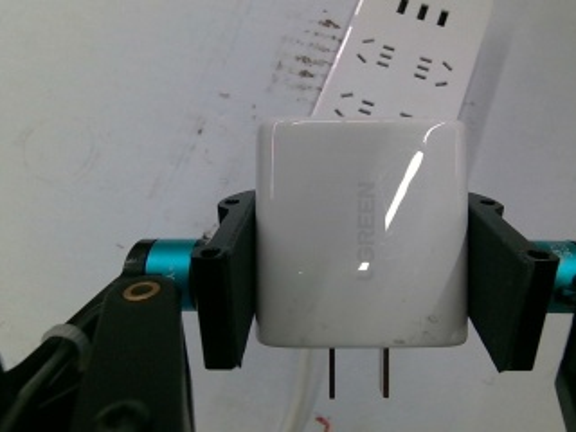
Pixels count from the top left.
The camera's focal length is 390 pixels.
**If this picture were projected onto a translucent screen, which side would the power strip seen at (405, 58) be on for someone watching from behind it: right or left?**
Left

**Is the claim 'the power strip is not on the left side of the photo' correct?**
Yes

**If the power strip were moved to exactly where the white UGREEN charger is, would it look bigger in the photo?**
Yes

